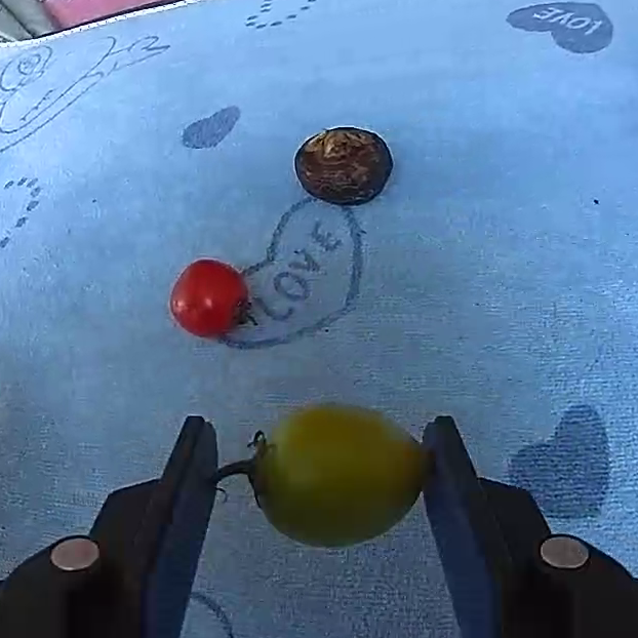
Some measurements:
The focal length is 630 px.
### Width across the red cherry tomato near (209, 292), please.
1.0 inches

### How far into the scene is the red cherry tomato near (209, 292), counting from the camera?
8.9 inches

